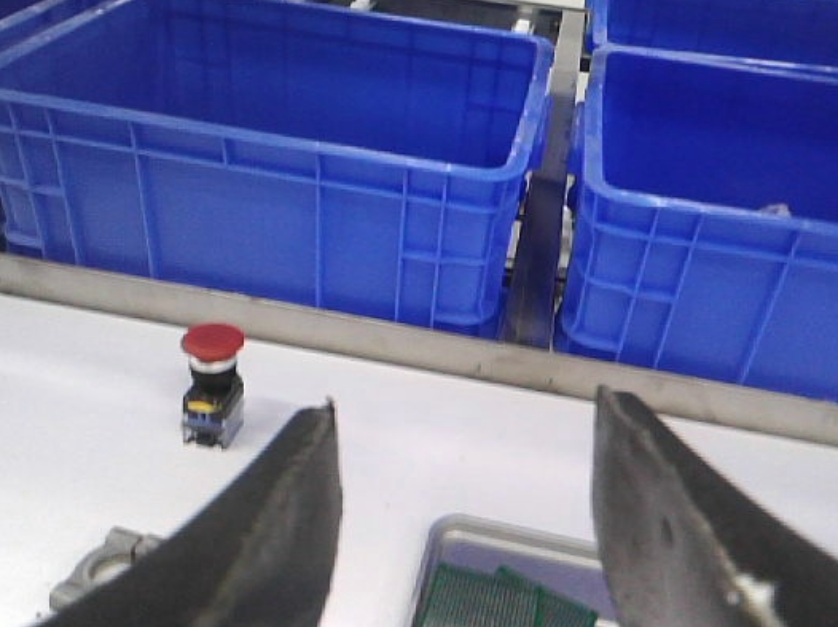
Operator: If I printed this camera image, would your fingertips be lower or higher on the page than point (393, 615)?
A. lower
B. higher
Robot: B
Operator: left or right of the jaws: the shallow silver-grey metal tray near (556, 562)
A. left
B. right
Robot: B
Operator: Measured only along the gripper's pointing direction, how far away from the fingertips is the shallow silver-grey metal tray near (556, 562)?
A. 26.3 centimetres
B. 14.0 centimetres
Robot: A
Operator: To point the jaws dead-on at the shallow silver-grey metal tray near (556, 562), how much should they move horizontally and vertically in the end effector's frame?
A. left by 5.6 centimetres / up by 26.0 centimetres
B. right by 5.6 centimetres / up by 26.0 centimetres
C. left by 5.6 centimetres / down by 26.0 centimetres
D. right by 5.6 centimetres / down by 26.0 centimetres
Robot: D
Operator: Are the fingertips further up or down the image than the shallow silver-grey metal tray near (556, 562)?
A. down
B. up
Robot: B
